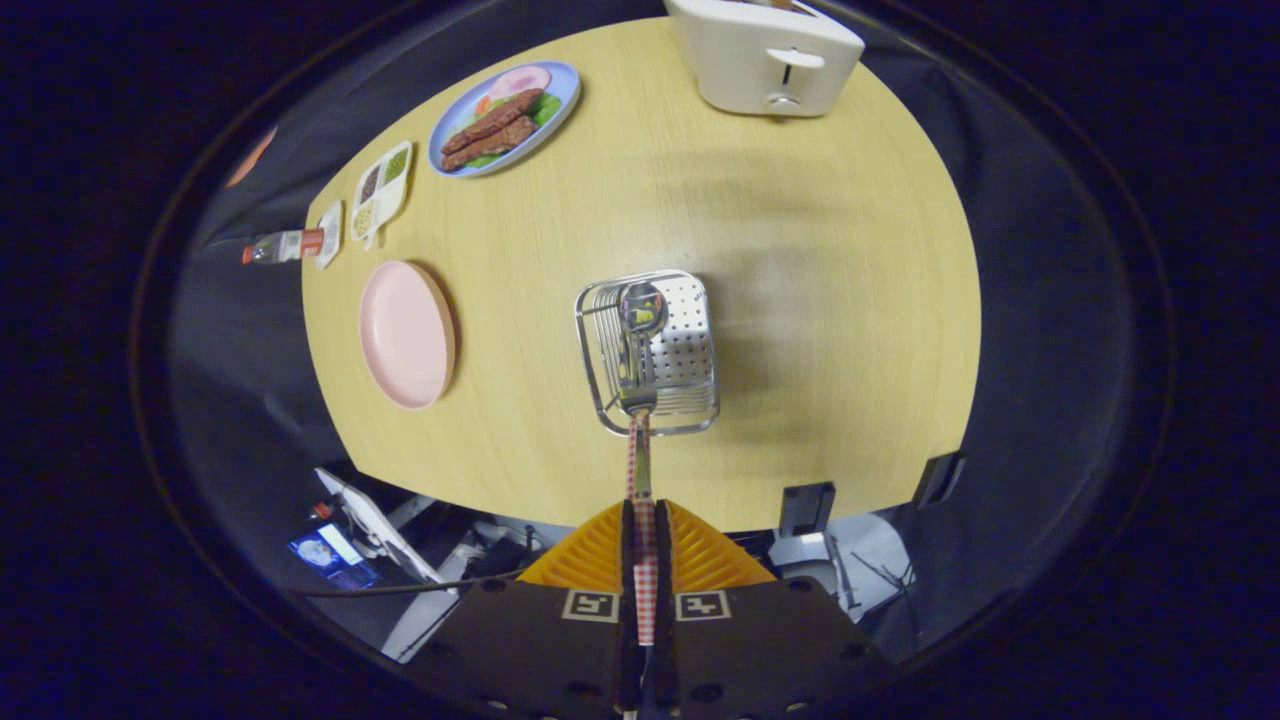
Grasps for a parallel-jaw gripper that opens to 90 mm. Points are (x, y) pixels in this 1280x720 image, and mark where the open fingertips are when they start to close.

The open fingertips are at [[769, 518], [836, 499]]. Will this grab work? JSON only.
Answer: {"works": true}

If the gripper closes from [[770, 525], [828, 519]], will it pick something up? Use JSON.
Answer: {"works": true}

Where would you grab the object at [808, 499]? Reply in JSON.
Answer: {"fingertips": [[771, 511], [835, 503]]}

